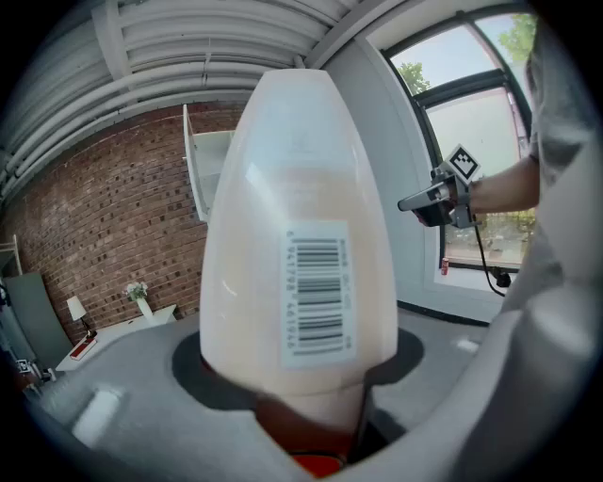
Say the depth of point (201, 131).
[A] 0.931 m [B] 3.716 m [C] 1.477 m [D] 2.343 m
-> A
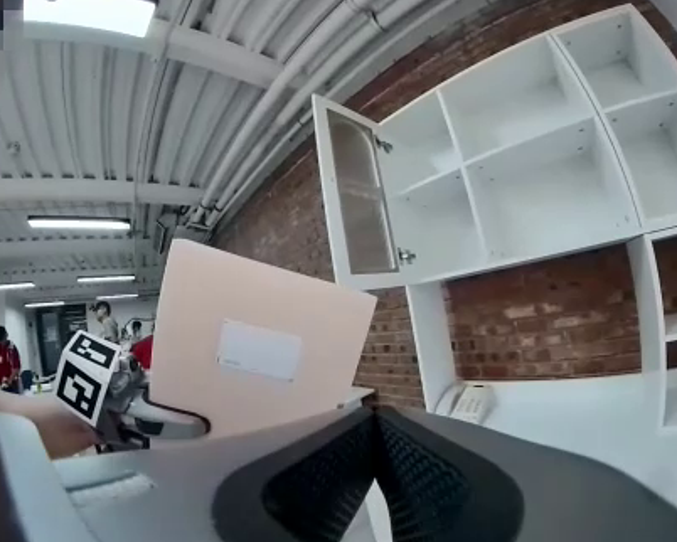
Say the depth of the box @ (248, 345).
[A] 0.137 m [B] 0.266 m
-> B
